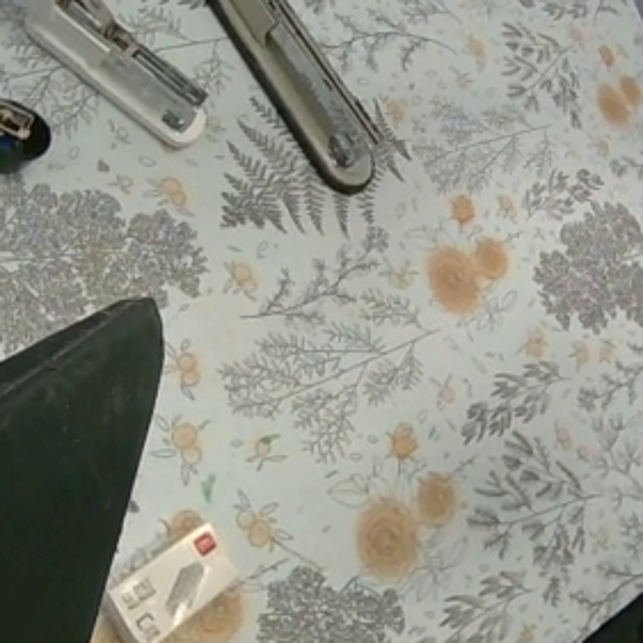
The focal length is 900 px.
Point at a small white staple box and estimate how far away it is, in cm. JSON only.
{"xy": [186, 577], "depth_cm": 39.4}
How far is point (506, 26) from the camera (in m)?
0.730
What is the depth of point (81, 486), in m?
0.115
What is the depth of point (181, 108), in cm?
47.7
